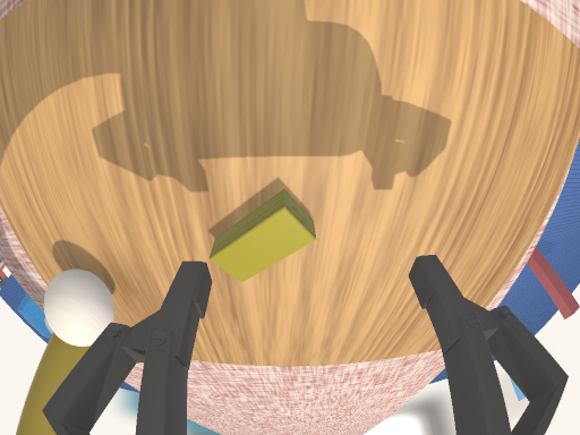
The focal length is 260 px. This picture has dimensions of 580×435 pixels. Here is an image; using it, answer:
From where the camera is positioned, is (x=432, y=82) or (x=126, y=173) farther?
(x=126, y=173)

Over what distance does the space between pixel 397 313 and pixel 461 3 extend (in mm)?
194

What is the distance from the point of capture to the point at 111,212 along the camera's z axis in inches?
4.59

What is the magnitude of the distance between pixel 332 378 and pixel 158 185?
0.274 m

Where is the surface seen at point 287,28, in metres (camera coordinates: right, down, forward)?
(-0.001, -0.066, 0.074)

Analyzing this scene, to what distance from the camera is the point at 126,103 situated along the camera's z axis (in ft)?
0.281

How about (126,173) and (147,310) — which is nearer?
(126,173)

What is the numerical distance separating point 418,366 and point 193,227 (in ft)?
1.020

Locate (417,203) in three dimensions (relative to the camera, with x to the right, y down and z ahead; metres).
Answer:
(0.063, -0.007, 0.118)

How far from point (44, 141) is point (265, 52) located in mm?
122

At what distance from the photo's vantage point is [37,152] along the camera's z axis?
9.2 cm

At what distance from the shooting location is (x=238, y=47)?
7.8 centimetres

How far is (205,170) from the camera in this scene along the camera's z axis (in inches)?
4.18

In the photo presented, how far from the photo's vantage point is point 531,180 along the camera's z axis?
11.0cm

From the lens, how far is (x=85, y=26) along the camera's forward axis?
0.205 feet

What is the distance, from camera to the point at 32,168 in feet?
0.316

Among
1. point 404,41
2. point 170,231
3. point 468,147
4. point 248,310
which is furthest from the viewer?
point 248,310
